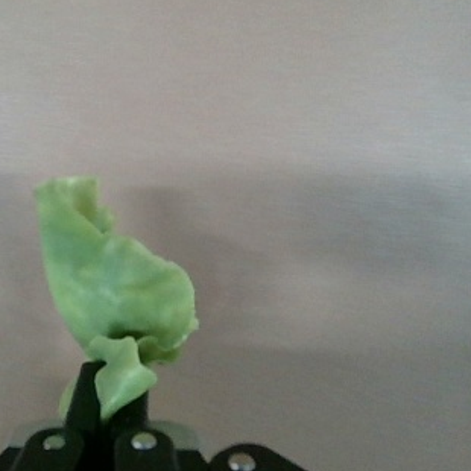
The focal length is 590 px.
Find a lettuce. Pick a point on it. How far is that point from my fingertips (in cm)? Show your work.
Where the fingertips would meet: pixel (113, 416), depth ~ 16.4 cm
Lettuce: pixel (113, 278), depth ~ 14.2 cm
Ahead = object depth - fingertip depth = 14.2 - 16.4 = -2.2 cm
Right of the fingertips ~ 0.1 cm
Down from the fingertips ~ -4.2 cm
Straight-line distance = sqrt(ahead**2 + right**2 + down**2) = sqrt((-2.2)**2 + 0.1**2 + (-4.2)**2) = 4.7 cm
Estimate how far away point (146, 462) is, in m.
0.11
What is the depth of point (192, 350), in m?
0.21
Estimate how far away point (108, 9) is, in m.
0.20
